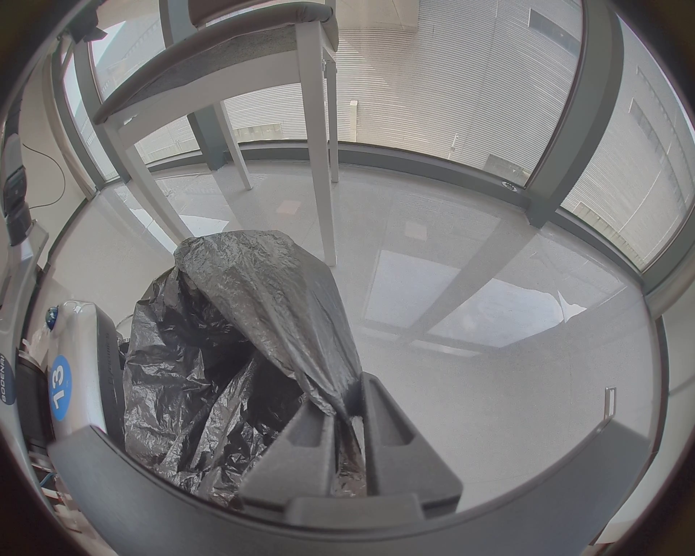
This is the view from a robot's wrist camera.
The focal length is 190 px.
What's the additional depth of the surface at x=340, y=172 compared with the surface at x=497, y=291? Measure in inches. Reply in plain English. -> Depth difference is 10.9 inches.
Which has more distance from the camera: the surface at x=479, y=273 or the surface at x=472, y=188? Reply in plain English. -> It would be the surface at x=472, y=188.
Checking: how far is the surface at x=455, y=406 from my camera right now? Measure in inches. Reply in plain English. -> About 10.2 inches.
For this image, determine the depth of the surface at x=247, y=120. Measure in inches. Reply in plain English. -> Around 25.7 inches.
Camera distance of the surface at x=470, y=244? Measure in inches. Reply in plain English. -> It's about 17.9 inches away.
